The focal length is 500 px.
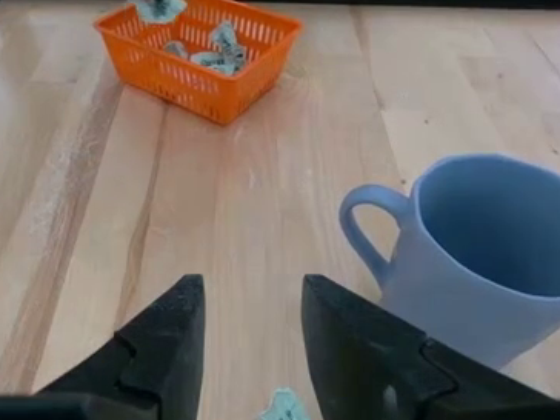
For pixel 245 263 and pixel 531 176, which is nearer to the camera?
pixel 531 176

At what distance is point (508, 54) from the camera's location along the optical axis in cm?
54.7

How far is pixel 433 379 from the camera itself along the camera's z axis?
66 mm

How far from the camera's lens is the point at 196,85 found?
0.40 metres

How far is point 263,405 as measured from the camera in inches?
10.38

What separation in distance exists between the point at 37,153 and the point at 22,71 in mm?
130

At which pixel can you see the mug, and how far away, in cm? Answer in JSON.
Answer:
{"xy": [493, 260], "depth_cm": 29.0}

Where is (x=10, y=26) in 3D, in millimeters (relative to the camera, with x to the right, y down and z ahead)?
(-297, -203, 509)

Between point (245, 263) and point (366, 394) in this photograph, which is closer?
point (366, 394)

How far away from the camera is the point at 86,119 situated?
41.2cm

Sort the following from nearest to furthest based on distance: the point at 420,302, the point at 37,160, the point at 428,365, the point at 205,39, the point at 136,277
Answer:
1. the point at 428,365
2. the point at 420,302
3. the point at 136,277
4. the point at 37,160
5. the point at 205,39

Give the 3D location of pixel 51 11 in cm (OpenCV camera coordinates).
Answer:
(-26.3, -23.0, 54.1)

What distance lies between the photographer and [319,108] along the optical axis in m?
0.45

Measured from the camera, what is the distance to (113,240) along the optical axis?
1.067ft

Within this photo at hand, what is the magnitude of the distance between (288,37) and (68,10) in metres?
0.29

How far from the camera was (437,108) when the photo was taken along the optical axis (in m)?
0.47

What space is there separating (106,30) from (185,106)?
3.68 inches

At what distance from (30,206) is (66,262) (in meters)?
0.06
